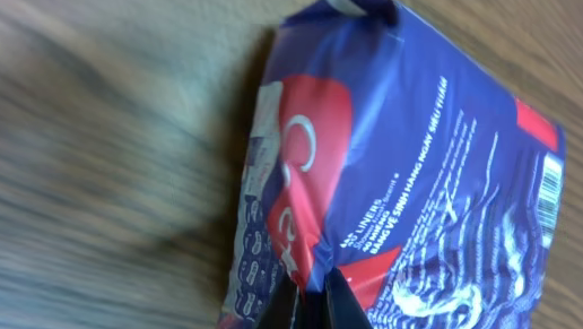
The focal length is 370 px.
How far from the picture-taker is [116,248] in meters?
0.126

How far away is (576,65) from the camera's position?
0.230 m

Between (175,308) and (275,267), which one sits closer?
(275,267)

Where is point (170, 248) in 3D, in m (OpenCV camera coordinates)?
(-0.043, 0.030, 0.133)

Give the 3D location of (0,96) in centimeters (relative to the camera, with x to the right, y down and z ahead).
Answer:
(-8.4, -2.0, 11.0)

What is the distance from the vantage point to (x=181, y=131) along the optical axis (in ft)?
0.431

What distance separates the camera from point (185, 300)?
0.451 ft

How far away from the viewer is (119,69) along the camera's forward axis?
0.122 meters

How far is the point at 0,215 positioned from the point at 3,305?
0.090 feet

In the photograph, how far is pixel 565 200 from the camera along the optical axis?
23.6 centimetres

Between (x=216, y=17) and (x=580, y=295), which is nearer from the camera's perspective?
(x=216, y=17)

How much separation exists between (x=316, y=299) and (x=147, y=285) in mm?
77

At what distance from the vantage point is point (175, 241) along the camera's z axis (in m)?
0.134

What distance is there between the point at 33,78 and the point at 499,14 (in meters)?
0.219

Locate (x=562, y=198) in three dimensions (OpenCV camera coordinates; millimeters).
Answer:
(181, 23, 234)

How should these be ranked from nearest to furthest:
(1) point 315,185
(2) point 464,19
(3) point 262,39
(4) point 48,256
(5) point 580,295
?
1. (1) point 315,185
2. (4) point 48,256
3. (3) point 262,39
4. (2) point 464,19
5. (5) point 580,295

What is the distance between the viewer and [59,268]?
0.394ft

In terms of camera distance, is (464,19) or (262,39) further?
(464,19)

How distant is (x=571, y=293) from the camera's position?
0.247 meters

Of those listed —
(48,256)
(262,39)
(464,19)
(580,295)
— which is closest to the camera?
(48,256)

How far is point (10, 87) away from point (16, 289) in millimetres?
61

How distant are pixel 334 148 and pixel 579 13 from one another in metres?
0.244

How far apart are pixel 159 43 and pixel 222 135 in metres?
0.038
